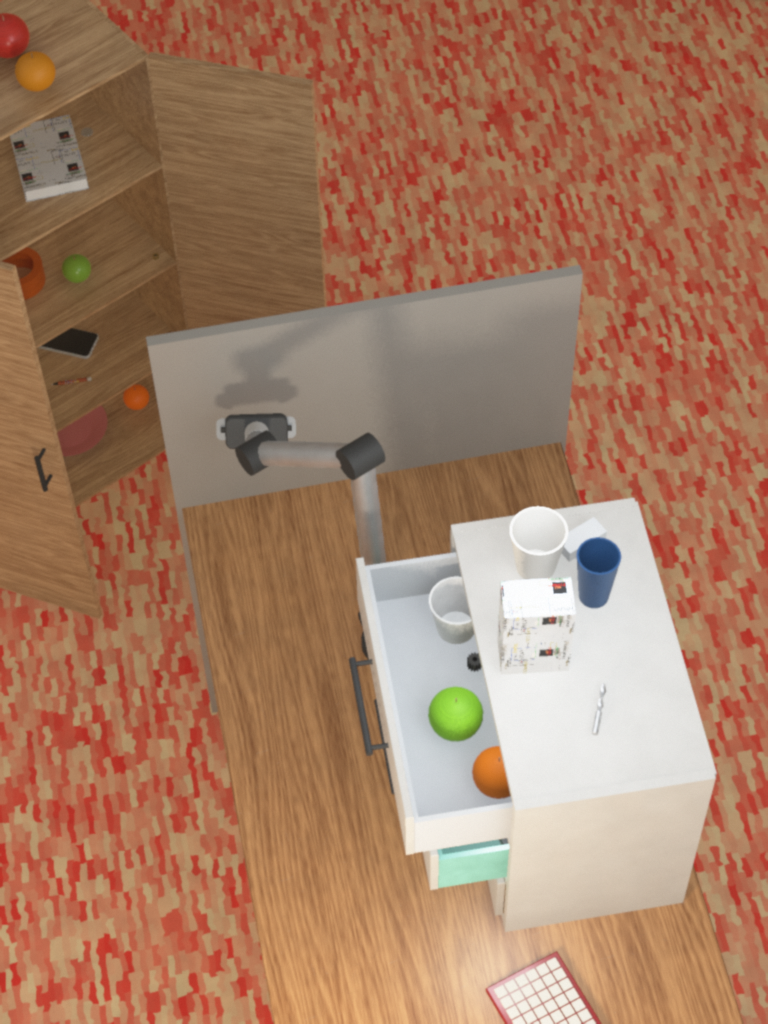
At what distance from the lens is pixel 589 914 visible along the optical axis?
323.8cm

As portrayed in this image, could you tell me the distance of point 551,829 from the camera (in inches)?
116.12

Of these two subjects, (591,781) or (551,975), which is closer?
(591,781)

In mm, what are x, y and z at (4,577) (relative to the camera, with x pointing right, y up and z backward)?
(-838, -145, -4483)

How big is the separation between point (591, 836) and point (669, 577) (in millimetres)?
1601

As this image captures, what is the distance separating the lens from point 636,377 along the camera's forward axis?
190.68 inches

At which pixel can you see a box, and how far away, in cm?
[535, 625], 289.0 cm

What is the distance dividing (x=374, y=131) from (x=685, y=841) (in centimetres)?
274.3

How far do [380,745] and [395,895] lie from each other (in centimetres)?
37.3

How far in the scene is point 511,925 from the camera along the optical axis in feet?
10.568

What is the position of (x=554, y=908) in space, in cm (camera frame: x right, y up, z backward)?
(26.8, -62.4, -319.4)

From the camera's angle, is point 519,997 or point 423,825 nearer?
point 423,825

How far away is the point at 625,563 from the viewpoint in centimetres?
310.9

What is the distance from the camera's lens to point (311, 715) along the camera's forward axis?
11.369ft

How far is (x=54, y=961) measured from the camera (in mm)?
4037

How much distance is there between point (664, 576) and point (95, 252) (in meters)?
1.436

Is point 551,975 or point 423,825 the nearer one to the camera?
point 423,825

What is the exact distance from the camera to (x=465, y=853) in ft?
9.967
